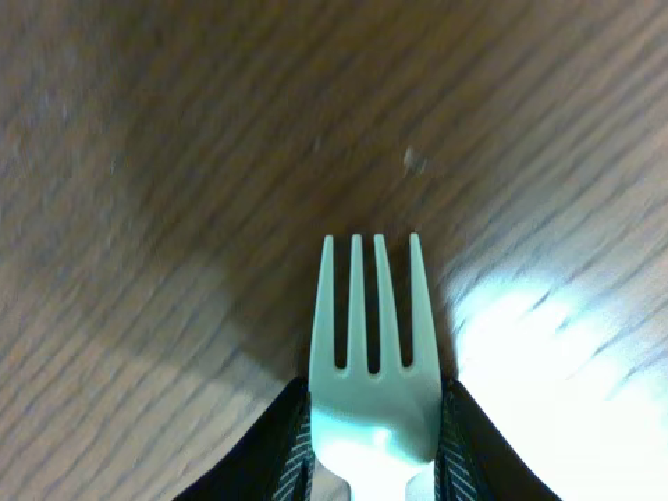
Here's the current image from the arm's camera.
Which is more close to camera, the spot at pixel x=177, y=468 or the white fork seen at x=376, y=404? white fork seen at x=376, y=404
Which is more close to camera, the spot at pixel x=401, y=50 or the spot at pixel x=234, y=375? spot at pixel x=401, y=50
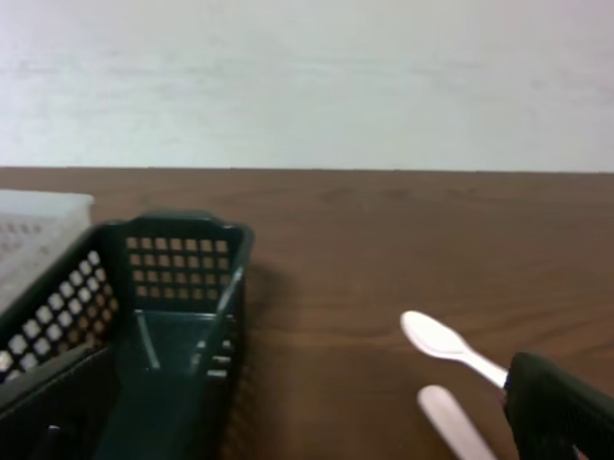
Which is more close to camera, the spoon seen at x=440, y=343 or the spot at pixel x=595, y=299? spoon seen at x=440, y=343
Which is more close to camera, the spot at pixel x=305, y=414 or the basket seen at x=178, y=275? spot at pixel x=305, y=414
